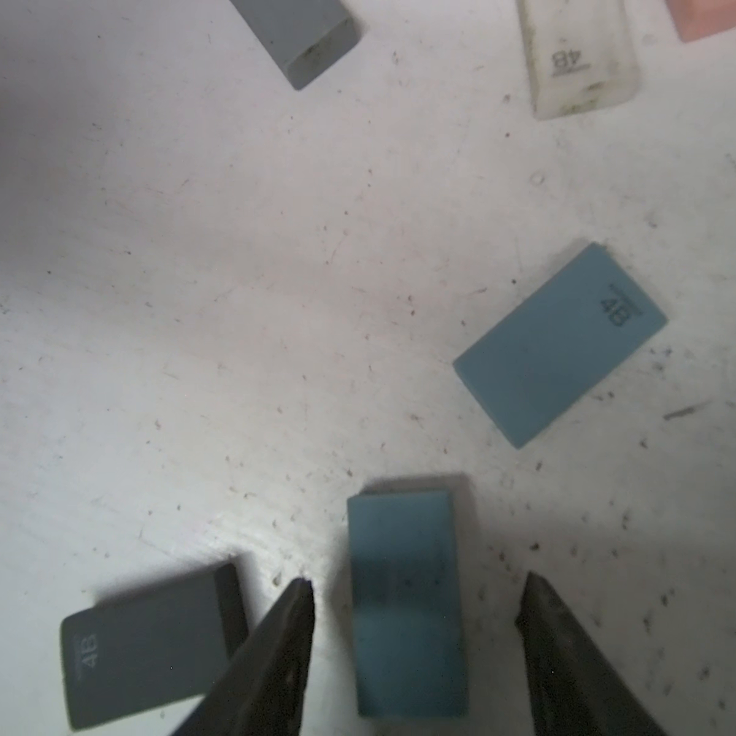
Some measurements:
From the lens, the blue eraser at x=405, y=598 is about 9.4cm away.
Lengthwise, the dark grey eraser at x=141, y=657 comes in at around 4.6cm.
Looking through the camera, the dark grey eraser at x=141, y=657 is about 10.0cm away.
